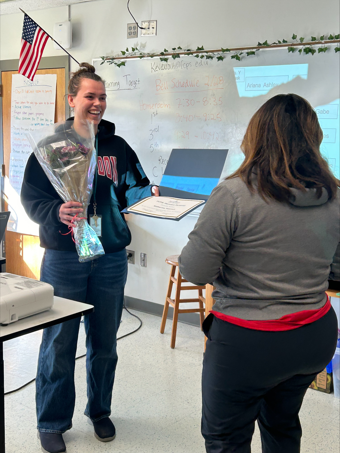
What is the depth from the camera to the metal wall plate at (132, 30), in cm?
368.6
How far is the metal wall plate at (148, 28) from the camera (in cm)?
360.0
